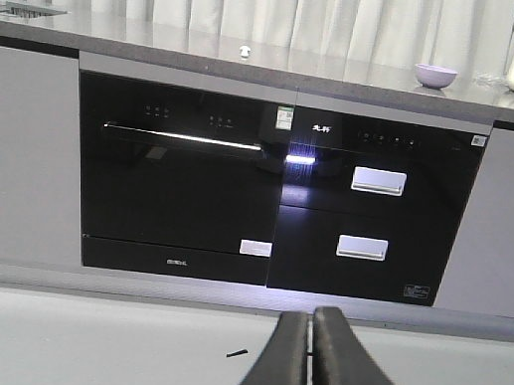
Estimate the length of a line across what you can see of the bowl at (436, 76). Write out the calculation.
Actual span: about 10.9 cm
Opposite edges: (416, 73), (452, 80)
Span in the image = sqrt((452 - 416)^2 + (80 - 73)^2) = 37 px
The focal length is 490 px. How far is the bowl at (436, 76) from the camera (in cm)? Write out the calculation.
Distance from the camera = focal length * actual span / span in the image = 490 * 10.9 / 37 = 144.4 cm
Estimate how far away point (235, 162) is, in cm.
145.4
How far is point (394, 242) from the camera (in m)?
1.605
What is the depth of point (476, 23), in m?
1.929
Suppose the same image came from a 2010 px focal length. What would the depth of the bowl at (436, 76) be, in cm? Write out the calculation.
Distance from the camera = focal length * actual span / span in the image = 2010 * 10.9 / 37 = 592.1 cm
